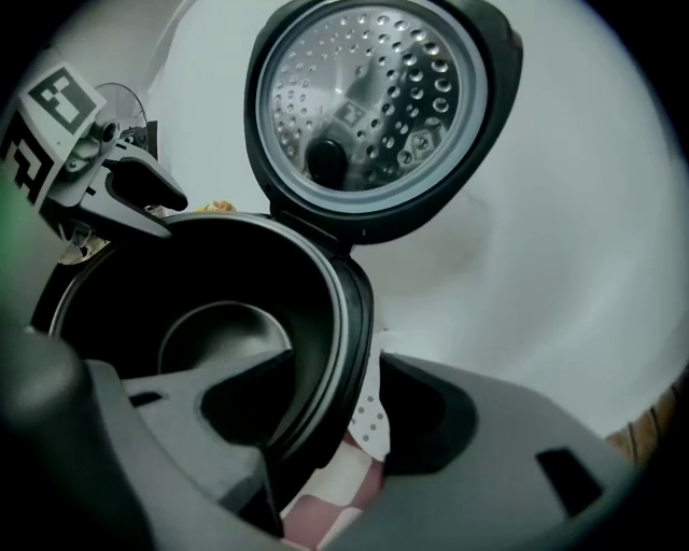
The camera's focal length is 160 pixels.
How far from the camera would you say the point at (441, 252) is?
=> Approximately 0.235 m.
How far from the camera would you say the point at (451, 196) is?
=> Approximately 0.098 m.
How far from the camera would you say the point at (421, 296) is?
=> Approximately 0.289 m.
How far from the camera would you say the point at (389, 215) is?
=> Approximately 0.131 m.
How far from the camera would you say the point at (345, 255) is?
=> Approximately 0.179 m.
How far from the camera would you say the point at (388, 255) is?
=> Approximately 0.287 m.
